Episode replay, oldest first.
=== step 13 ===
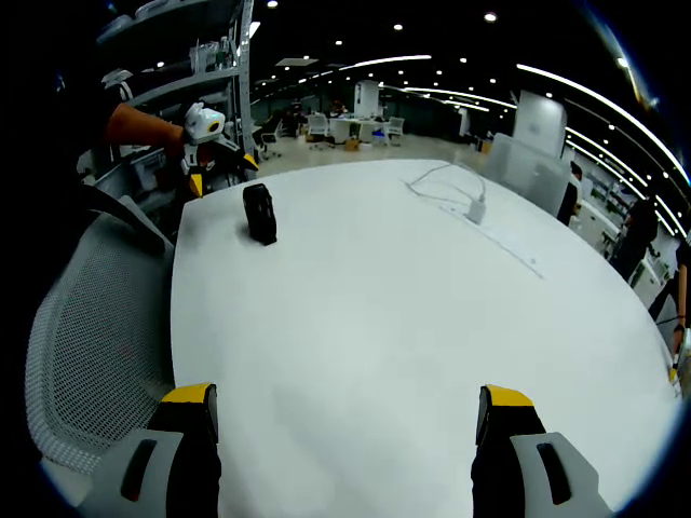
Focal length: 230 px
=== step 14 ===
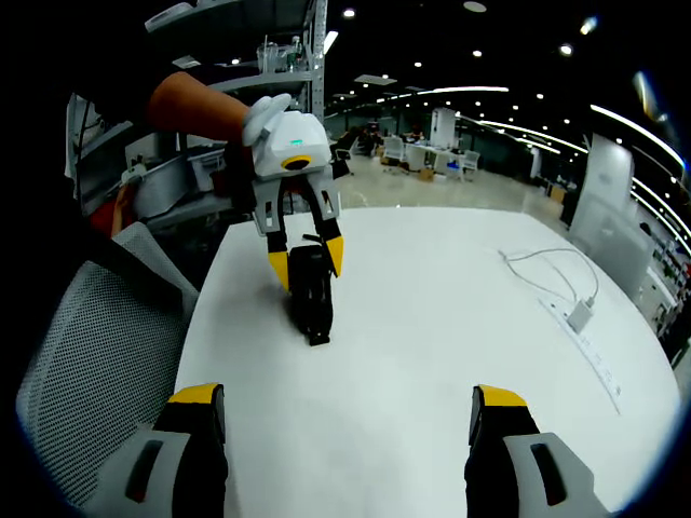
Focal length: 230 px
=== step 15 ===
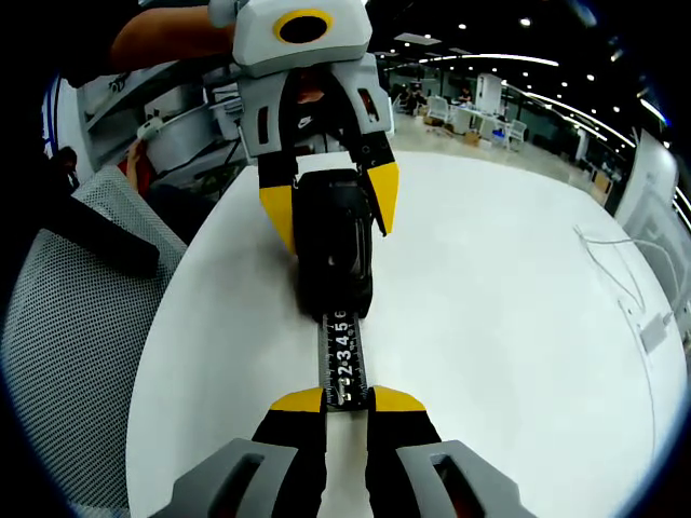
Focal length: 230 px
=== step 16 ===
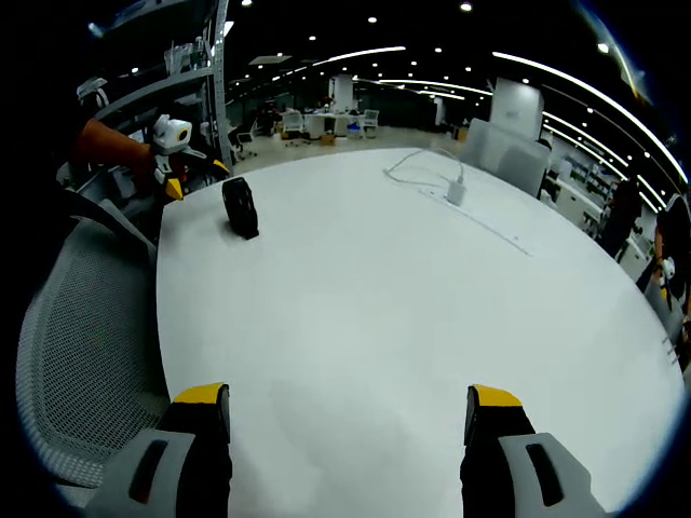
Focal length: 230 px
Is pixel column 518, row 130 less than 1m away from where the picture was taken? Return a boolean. False
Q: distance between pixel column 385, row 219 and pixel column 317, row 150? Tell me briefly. Approximately 3.5m.
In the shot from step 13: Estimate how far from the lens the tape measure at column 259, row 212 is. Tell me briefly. About 0.4m from the camera.
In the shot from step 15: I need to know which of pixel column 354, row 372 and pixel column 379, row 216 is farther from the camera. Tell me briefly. Pixel column 379, row 216.
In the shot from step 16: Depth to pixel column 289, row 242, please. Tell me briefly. Roughly 0.3m.
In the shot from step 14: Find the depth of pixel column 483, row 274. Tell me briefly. I'd say 0.3m.
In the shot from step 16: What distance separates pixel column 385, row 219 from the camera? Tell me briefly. About 0.4m.
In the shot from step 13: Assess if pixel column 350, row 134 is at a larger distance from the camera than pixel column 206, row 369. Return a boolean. True
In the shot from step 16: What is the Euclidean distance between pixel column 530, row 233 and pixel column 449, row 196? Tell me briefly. About 0.2m.
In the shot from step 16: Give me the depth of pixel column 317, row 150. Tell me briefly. It's about 3.2m away.
